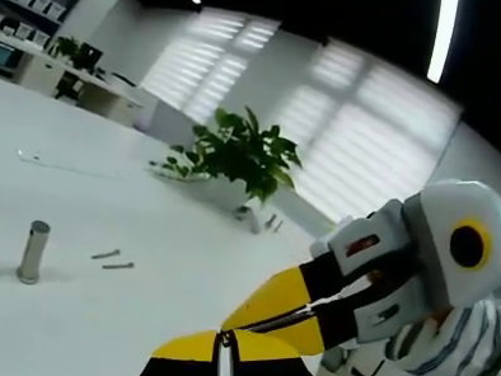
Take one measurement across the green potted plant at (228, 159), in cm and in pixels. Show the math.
Physical span ≈ 38.9 cm
Endpoints: (199, 124), (262, 201)
Span in the image = sqrt((262 - 199)^2 + (201 - 124)^2) = 99 px
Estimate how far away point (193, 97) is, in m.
3.31
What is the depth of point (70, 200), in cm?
38.9
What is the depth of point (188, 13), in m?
3.68
